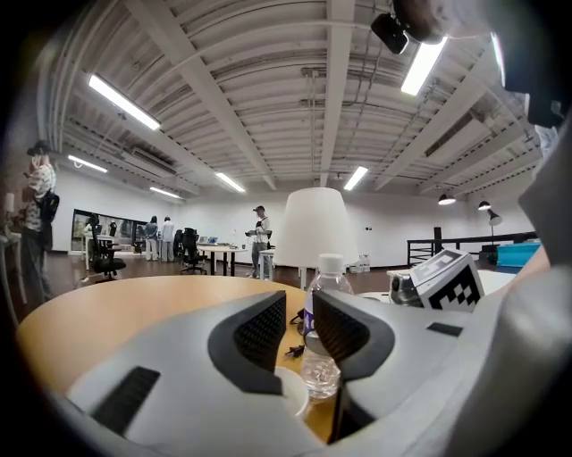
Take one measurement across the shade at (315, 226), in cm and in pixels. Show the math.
Physical span: about 15.9 cm
Edge pixels: (315, 187), (315, 267)
Span in the image = 267 - 187 = 80 px
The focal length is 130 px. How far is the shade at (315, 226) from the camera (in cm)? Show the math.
Depth = focal length * physical span / span in the image = 130 * 15.9 / 80 = 25.8 cm
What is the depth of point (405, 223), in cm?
362.7
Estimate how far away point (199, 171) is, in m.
2.842
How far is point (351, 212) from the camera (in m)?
3.856
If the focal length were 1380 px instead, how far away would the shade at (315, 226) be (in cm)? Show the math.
Depth = focal length * physical span / span in the image = 1380 * 15.9 / 80 = 274.3 cm
